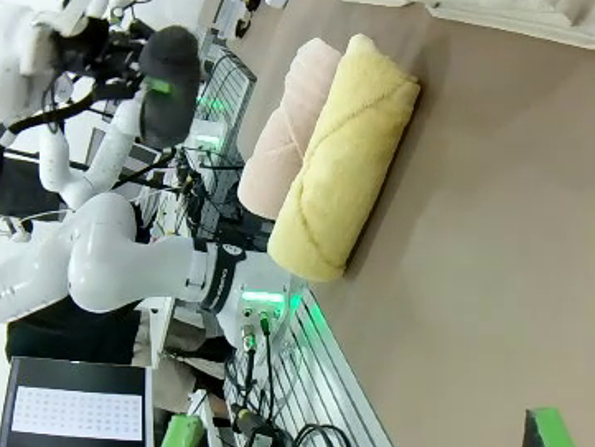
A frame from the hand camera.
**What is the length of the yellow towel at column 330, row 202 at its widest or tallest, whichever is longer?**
21.8cm

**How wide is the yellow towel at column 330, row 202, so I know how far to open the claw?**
7.5cm

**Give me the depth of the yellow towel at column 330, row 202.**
53.5cm

